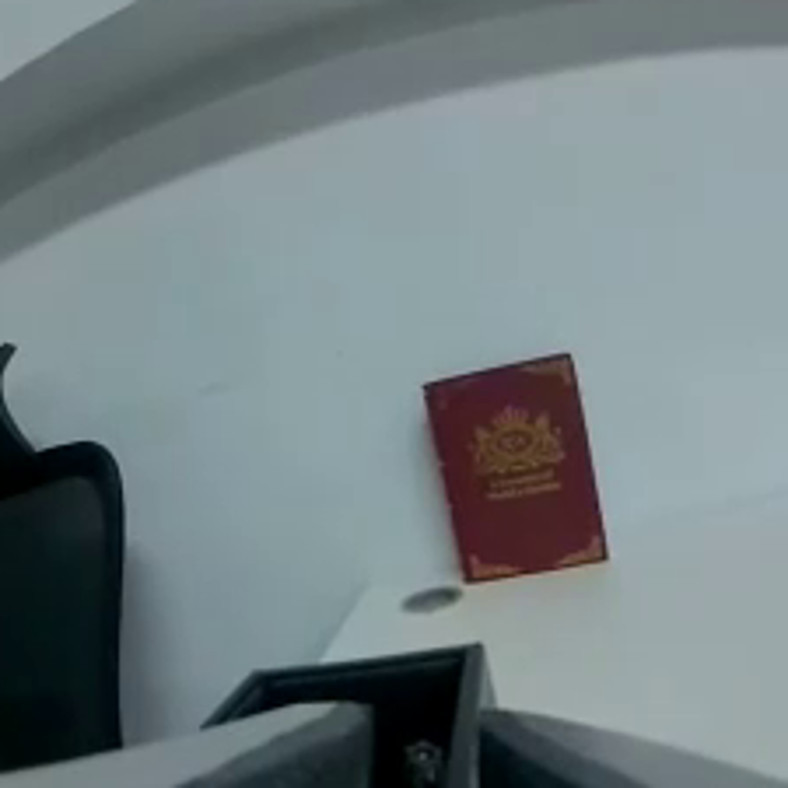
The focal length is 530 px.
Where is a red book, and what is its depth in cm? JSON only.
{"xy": [520, 471], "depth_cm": 53.7}
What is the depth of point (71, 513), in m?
0.52
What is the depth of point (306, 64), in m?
0.59
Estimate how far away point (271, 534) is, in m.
0.64
